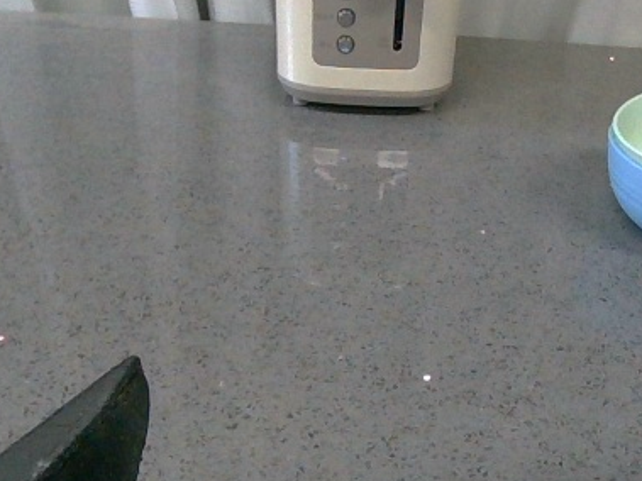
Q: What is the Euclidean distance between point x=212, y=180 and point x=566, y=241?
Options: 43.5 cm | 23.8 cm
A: 23.8 cm
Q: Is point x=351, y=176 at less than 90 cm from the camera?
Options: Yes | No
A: Yes
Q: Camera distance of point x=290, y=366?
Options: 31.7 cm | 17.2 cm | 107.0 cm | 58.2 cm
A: 31.7 cm
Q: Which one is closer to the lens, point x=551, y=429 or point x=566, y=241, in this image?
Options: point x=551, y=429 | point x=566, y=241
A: point x=551, y=429
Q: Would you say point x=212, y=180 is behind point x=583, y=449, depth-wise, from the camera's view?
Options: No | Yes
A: Yes
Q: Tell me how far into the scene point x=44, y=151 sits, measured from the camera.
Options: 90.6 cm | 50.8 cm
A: 50.8 cm
